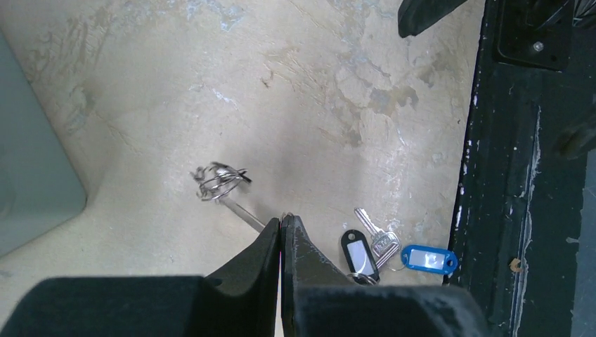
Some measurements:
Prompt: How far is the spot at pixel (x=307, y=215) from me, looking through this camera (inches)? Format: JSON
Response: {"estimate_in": 10.7}

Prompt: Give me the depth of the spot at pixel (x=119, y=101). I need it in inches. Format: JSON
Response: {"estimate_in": 10.9}

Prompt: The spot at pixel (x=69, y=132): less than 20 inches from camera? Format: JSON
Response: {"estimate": true}

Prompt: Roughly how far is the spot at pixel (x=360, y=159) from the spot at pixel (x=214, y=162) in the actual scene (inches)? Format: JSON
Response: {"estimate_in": 5.3}

